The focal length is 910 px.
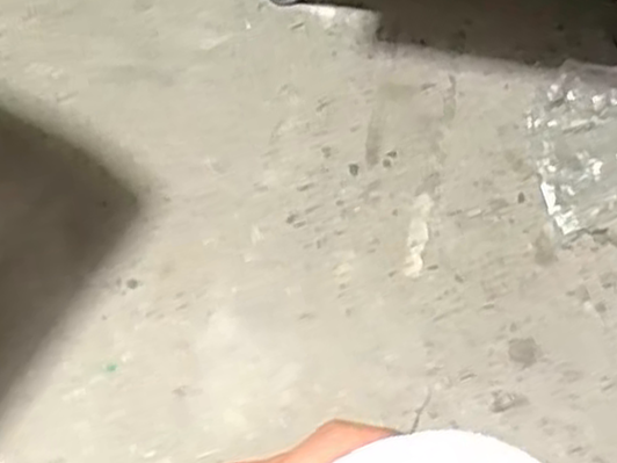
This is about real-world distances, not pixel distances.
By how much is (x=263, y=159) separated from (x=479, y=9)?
0.971 ft

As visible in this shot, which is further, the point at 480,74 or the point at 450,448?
the point at 480,74

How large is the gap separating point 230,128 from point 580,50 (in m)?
0.408

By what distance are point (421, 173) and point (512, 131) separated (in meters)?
0.112

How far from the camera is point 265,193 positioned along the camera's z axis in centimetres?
95.9

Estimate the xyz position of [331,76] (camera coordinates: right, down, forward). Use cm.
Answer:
(2.5, -17.2, 100.4)

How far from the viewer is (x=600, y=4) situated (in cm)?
98.3

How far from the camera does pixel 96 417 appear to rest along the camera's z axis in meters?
0.891

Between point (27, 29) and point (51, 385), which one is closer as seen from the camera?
point (51, 385)

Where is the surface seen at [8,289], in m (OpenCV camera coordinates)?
(-0.303, 0.058, 0.941)

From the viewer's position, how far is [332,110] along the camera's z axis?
3.258ft

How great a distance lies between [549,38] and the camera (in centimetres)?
101.5

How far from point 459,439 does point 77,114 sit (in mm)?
757

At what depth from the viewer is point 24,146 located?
3.211ft

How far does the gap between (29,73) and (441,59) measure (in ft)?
1.493

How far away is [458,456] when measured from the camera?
325mm

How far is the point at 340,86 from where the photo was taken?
1.001 m

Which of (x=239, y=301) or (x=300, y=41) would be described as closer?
(x=239, y=301)

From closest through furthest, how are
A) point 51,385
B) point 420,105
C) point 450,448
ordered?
point 450,448
point 51,385
point 420,105

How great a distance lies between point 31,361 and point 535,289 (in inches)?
19.90

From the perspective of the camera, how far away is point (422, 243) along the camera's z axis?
0.941 m

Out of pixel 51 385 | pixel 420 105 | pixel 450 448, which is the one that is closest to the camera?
pixel 450 448

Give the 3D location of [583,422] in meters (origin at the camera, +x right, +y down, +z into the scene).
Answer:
(0.265, 0.184, 0.878)
